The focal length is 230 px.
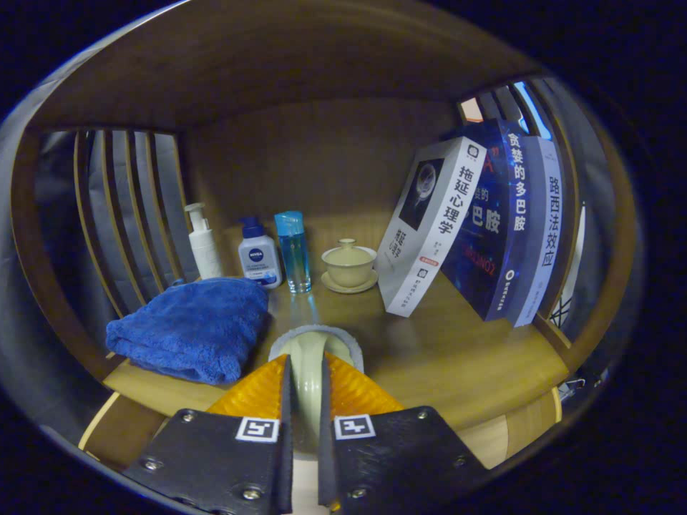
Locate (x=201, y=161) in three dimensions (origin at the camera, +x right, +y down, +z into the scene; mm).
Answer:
(-263, -219, 353)

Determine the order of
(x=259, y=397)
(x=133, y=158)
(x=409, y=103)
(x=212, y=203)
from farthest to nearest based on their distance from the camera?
(x=212, y=203), (x=409, y=103), (x=133, y=158), (x=259, y=397)

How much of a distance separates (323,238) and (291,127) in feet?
0.782

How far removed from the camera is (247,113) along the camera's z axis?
322 mm

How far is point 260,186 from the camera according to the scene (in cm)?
38.1

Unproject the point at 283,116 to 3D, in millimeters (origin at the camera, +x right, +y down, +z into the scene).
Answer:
(-92, -285, 330)

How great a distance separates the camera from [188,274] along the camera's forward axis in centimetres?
36.4

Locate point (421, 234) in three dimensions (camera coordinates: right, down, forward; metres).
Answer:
(0.089, -0.030, 0.256)

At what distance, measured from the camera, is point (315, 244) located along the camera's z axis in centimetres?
42.3

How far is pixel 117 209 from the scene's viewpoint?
7.66 inches

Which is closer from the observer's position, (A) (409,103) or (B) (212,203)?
(A) (409,103)

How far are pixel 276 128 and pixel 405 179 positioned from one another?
246mm

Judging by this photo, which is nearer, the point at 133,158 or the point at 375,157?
the point at 133,158

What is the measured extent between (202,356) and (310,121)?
0.416 metres

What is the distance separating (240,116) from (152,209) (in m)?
0.249

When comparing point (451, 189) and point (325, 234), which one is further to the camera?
point (325, 234)

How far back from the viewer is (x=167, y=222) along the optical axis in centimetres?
30.9

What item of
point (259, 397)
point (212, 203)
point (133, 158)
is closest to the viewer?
point (259, 397)

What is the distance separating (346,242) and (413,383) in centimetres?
23.1

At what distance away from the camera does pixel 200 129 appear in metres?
0.326

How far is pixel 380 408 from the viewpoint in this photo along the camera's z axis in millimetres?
74

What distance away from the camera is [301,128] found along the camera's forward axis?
34.1 centimetres

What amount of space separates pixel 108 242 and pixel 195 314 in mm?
534
